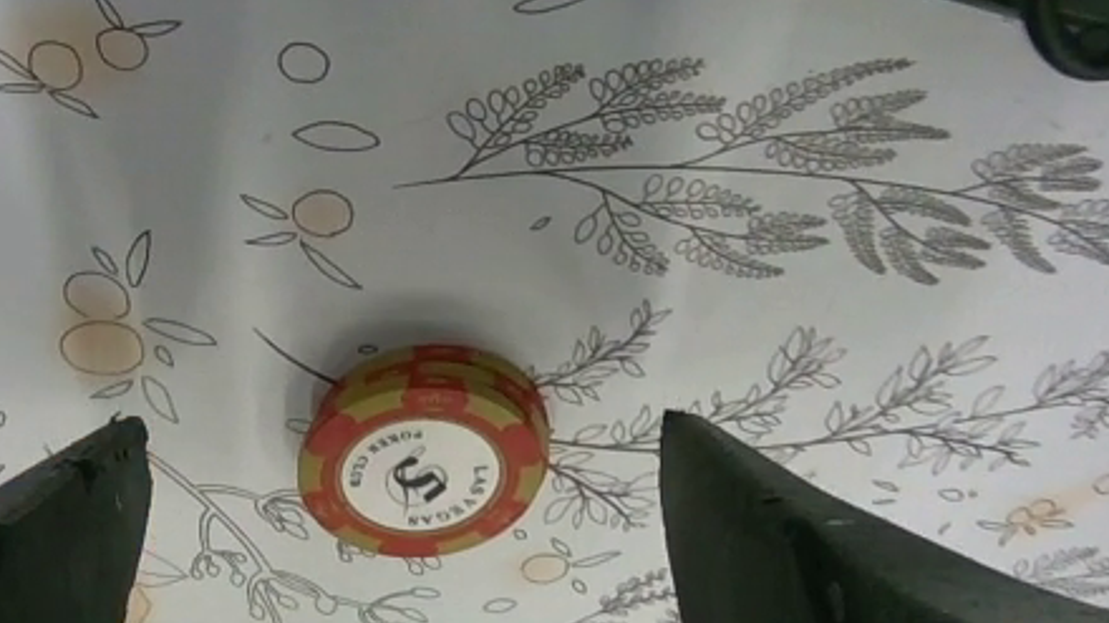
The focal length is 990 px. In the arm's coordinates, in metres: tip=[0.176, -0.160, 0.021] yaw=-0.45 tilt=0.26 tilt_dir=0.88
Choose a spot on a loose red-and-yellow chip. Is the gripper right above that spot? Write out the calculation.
Loose red-and-yellow chip: at (424, 447)
Where the gripper would land: (397, 424)
Gap right in the image ≈ 0.004 m
Gap up in the image ≈ -0.005 m
Image right, in the arm's axes = (cos(yaw), sin(yaw)) = (cos(-0.45), sin(-0.45)) = (0.900, -0.435)
Image up, in the arm's axes = (-sin(yaw), cos(yaw)) = (0.435, 0.900)
Move = gap right × image right + gap up × image up = 0.004 × (0.900, -0.435) + (-0.005) × (0.435, 0.900) = (0.001, -0.006) m
Goal = tip + move = (0.176, -0.160) + (0.001, -0.006) = (0.177, -0.166) m
Length of the move = √(0.001² + (-0.006)²) = 0.006 m
Lined up (within 0.02 m)? 0.006 < 0.02, so yes
